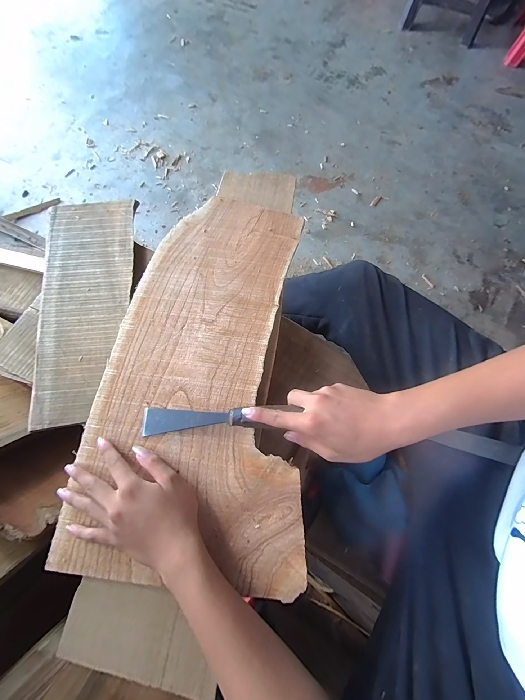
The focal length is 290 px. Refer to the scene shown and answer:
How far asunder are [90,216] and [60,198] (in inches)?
27.71

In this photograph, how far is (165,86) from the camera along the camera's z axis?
127.1cm

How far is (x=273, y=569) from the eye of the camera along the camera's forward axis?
337 mm

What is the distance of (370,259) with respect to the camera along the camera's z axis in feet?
3.218

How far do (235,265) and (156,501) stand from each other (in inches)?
13.07

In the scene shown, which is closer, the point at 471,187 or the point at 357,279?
the point at 357,279

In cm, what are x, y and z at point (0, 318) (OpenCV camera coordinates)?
(-66.6, -8.3, 73.2)

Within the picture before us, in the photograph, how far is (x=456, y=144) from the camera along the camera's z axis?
1112 millimetres

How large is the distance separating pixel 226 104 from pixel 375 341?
4.377ft

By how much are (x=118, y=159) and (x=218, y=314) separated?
117.2cm

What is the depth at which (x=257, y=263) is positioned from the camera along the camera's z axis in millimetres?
448

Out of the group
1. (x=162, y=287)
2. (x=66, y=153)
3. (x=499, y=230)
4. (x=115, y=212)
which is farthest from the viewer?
(x=66, y=153)

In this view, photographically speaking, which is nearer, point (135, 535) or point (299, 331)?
point (135, 535)

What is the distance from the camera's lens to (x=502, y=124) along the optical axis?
1123mm

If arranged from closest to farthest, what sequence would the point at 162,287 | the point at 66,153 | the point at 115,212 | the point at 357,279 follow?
the point at 162,287, the point at 357,279, the point at 115,212, the point at 66,153

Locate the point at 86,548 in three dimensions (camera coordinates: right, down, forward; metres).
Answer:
(-0.206, 0.231, 0.345)

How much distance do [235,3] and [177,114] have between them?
854 millimetres

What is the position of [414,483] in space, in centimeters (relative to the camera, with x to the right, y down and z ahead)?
(21.5, 18.8, 40.9)

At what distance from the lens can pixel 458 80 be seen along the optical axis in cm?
119.4

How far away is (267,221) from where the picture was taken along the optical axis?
47.3 cm

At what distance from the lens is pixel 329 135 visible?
1127mm

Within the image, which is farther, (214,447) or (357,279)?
(357,279)

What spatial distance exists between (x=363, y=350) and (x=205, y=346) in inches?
10.72
